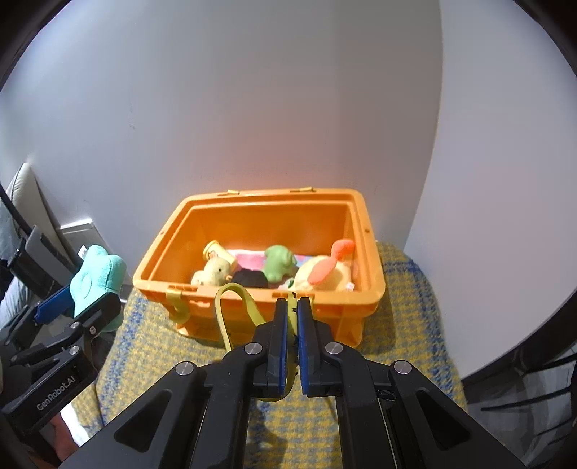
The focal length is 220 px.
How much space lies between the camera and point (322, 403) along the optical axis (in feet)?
0.717

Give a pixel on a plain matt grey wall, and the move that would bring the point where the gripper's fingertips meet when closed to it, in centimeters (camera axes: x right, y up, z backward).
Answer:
(252, 90), offset (-6.1, 27.1, -15.0)

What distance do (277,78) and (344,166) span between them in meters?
0.188

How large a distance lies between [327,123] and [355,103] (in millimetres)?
57

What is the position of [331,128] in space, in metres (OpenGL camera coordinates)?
(0.064, 0.184, -0.319)

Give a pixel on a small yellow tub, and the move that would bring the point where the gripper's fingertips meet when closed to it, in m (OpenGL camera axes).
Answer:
(218, 251), offset (-0.122, 0.021, -0.220)

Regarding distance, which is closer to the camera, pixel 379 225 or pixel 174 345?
pixel 174 345

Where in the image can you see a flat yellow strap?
[250,303]

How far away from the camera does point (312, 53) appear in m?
0.237

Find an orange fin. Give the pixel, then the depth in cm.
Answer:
[331, 262], 24.4 cm

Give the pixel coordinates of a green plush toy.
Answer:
[278,262]

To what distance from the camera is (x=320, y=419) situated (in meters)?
0.202

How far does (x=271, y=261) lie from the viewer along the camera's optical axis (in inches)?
13.31

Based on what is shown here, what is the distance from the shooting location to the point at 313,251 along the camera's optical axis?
1.242 ft

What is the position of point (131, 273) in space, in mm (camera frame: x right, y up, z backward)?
(-519, -101, -568)

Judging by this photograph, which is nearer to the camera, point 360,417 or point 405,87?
point 360,417

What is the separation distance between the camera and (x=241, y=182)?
1.265 ft

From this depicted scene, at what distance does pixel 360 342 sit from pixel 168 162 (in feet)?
1.474

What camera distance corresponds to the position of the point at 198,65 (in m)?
0.241

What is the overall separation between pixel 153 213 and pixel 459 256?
597mm

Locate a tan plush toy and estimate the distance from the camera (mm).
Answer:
[215,272], 305 mm

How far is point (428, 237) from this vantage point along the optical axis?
0.360m

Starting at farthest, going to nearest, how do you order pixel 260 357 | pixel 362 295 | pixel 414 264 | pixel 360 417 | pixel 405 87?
pixel 414 264, pixel 405 87, pixel 362 295, pixel 260 357, pixel 360 417
